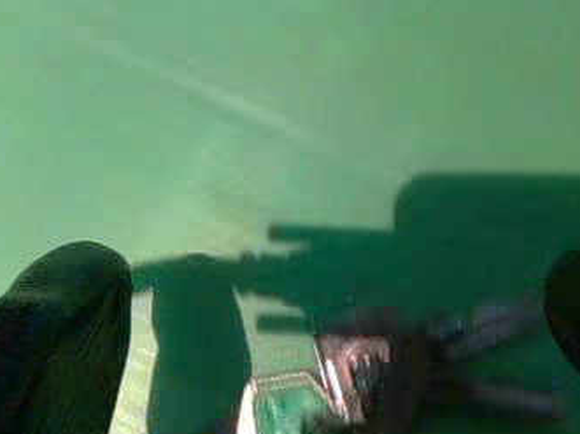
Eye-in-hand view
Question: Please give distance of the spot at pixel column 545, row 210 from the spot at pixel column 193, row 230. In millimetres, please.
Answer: 63 mm

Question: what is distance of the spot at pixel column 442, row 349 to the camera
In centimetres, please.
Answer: 11.8 cm

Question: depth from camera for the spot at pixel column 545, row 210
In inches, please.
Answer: 4.9 in

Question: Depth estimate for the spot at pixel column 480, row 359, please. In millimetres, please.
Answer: 117 mm

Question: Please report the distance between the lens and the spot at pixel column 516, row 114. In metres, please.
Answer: 0.130 m

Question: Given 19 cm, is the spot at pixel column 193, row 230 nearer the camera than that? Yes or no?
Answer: Yes

